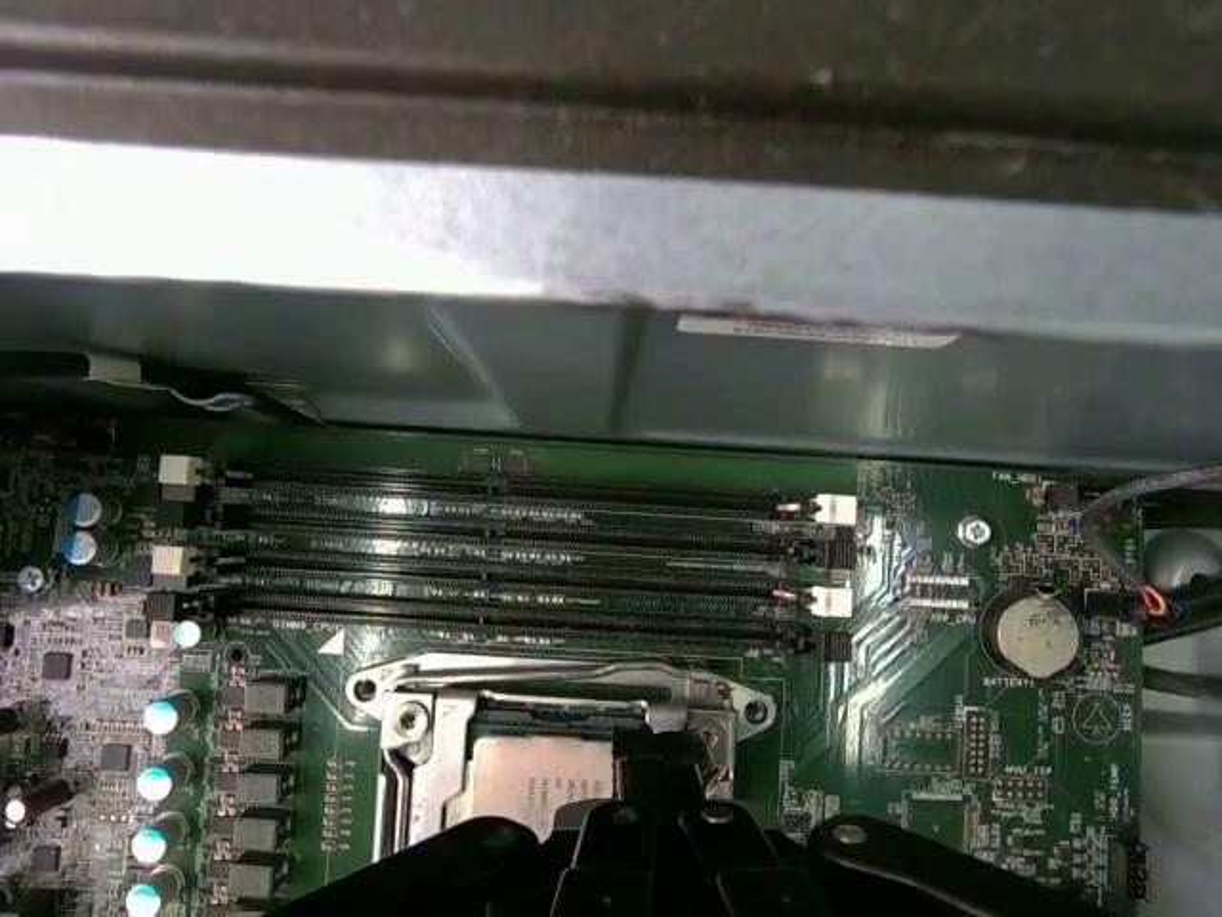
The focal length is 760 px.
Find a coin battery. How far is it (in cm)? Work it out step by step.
Pixel: (1032, 629)
Endpoints: (980, 636), (1081, 636)
Size in the image = 1081 - 980 = 101 px
Real size ≈ 2.3 cm
Distance from the camera = focal length * real size / size in the image = 760 * 2.3 / 101 = 17.3 cm
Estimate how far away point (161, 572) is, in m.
0.165
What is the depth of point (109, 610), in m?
0.182
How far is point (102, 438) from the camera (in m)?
0.184
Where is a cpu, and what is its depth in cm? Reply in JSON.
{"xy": [541, 782], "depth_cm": 17.3}
